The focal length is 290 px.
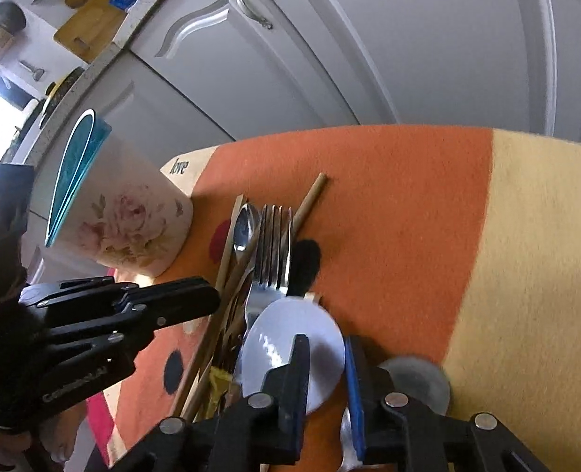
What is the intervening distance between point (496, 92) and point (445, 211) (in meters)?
0.367

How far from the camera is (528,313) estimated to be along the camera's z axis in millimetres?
89

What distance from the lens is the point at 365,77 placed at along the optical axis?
45.0cm

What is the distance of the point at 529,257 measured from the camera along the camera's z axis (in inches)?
3.85

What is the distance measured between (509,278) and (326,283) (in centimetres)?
9.5

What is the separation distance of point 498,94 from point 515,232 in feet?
1.229

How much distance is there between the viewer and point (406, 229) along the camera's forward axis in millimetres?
141

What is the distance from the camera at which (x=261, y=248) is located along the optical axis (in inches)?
6.94

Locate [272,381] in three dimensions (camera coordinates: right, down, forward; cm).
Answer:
(-0.7, 4.7, 8.6)

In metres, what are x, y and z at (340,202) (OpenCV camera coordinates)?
(0.030, -0.021, 0.175)

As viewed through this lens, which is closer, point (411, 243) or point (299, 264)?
point (411, 243)

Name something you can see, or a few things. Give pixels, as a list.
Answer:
- white spoon (285, 337)

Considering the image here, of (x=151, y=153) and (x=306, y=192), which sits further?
(x=151, y=153)

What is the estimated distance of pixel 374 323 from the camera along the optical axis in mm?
130

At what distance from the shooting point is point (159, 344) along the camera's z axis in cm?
22.7

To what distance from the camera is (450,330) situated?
4.23 inches

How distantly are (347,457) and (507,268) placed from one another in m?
0.113

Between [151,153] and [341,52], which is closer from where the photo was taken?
[341,52]
